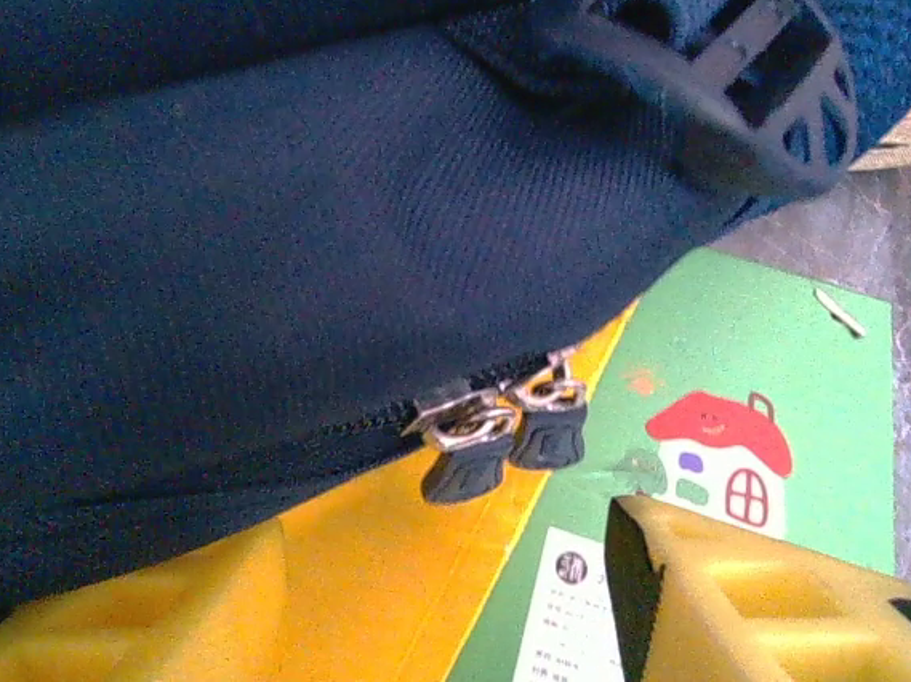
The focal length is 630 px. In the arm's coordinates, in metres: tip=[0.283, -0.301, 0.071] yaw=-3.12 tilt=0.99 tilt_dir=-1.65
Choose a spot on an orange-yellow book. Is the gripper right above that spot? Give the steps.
Orange-yellow book: at (367, 588)
Spot straight below the gripper: (417, 570)
Error right in the image ≈ -0.010 m
Error up in the image ≈ -0.003 m
Image right, in the arm's axes = (cos(yaw), sin(yaw)) = (cos(-3.12), sin(-3.12)) = (-1.000, -0.022)
Image up, in the arm's axes = (-sin(yaw), cos(yaw)) = (0.022, -1.000)
Move = error right × image right + error up × image up = -0.010 × (-1.000, -0.022) + (-0.003) × (0.022, -1.000) = (0.010, 0.003) m
Goal = tip + move = (0.283, -0.301) + (0.010, 0.003) = (0.293, -0.298) m
Distance to move = √(0.010² + 0.003²) = 0.010 m
Lined up (within 0.02 m)? 0.010 < 0.02, so yes
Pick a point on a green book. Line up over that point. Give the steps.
Green book: at (766, 364)
Spot straight below the gripper: (417, 570)
Error right in the image ≈ 0.089 m
Error up in the image ≈ 0.049 m
Image right, in the arm's axes = (cos(yaw), sin(yaw)) = (cos(-3.12), sin(-3.12)) = (-1.000, -0.022)
Image up, in the arm's axes = (-sin(yaw), cos(yaw)) = (0.022, -1.000)
Move = error right × image right + error up × image up = 0.089 × (-1.000, -0.022) + 0.049 × (0.022, -1.000) = (-0.088, -0.051) m
Goal = tip + move = (0.283, -0.301) + (-0.088, -0.051) = (0.195, -0.352) m
Distance to move = √((-0.088)² + (-0.051)²) = 0.102 m
Lined up before moving (within 0.02 m)? 0.102 ≥ 0.02, so no
